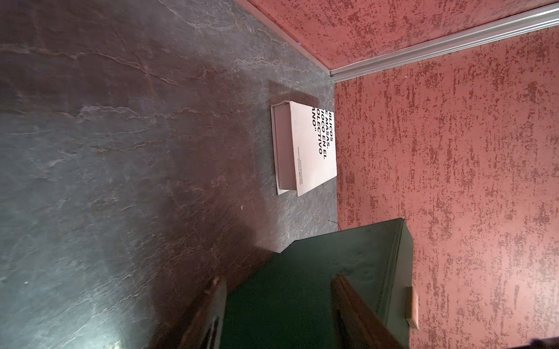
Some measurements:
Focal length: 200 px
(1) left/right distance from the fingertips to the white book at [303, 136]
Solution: The off-center distance of the white book at [303, 136] from the gripper centerline is 2.0 inches right.
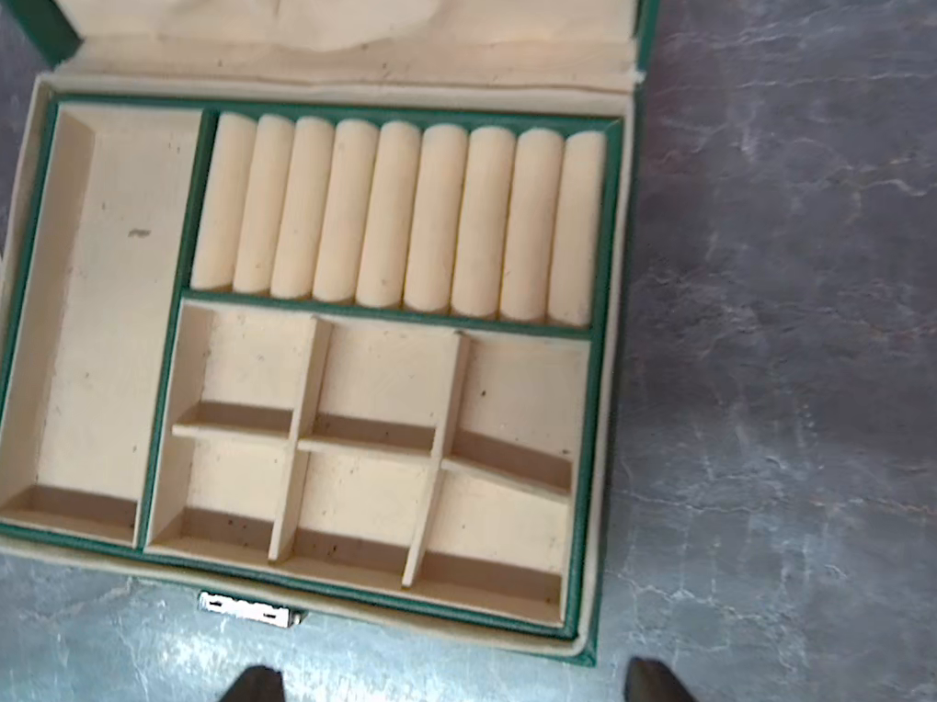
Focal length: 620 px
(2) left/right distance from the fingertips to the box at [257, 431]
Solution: The off-center distance of the box at [257, 431] from the gripper centerline is 2.7 inches left.
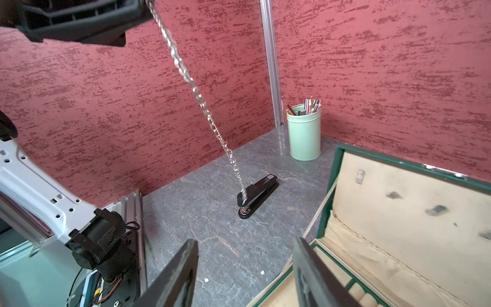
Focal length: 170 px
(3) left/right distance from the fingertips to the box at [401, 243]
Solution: The off-center distance of the box at [401, 243] from the gripper centerline is 8.4 inches right.
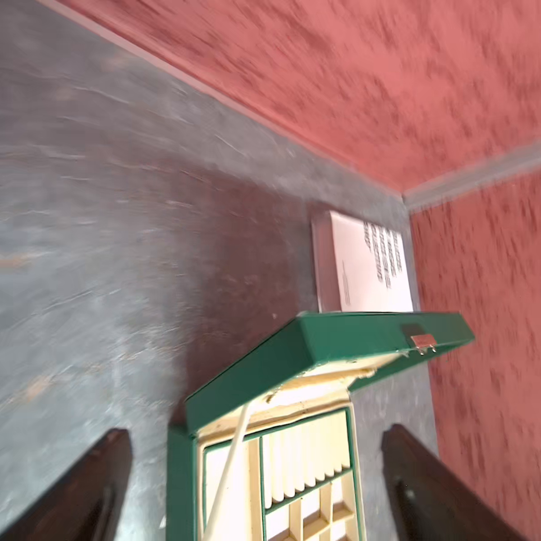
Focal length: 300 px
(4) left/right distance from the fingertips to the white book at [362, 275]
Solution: The off-center distance of the white book at [362, 275] from the gripper centerline is 6.9 inches right.
